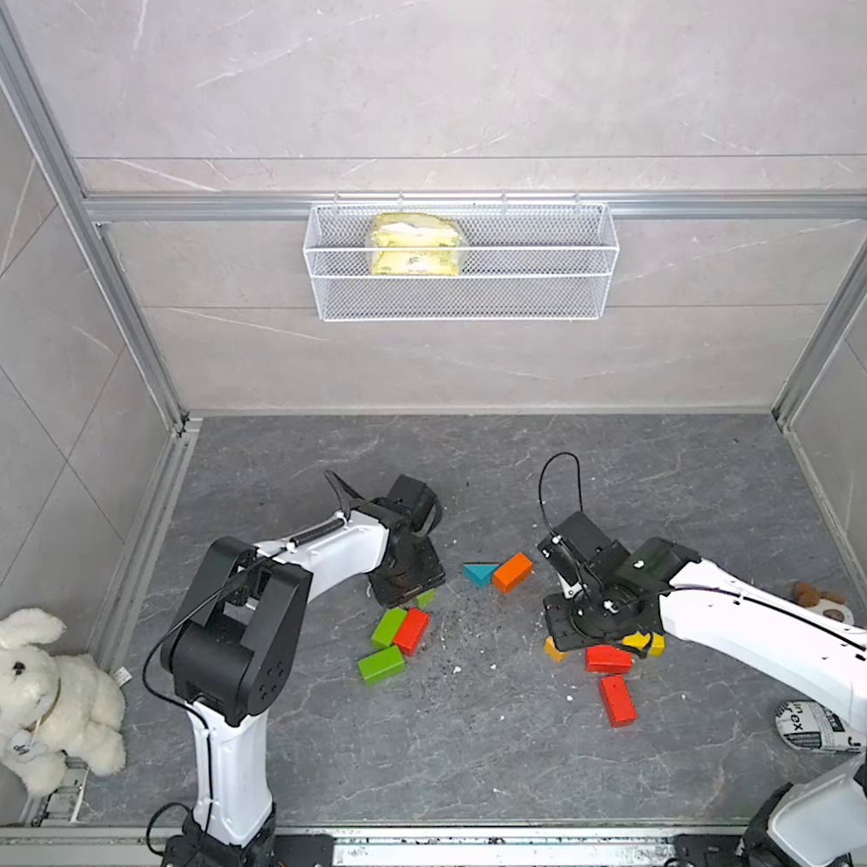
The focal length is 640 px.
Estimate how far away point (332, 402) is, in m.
1.25
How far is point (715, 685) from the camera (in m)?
0.90
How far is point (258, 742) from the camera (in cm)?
60.3
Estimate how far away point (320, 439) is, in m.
1.20
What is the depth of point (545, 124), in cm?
85.7
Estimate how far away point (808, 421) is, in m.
1.23
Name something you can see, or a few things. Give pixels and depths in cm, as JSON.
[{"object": "orange block", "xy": [515, 572], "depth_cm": 98.1}, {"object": "white plush dog toy", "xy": [6, 699], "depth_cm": 71.0}, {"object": "yellow bag in basket", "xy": [405, 245], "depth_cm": 89.2}, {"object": "green block", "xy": [374, 668], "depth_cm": 88.8}, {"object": "red block vertical", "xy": [619, 705], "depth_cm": 86.8}, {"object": "white wire mesh basket", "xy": [514, 268], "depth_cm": 90.1}]
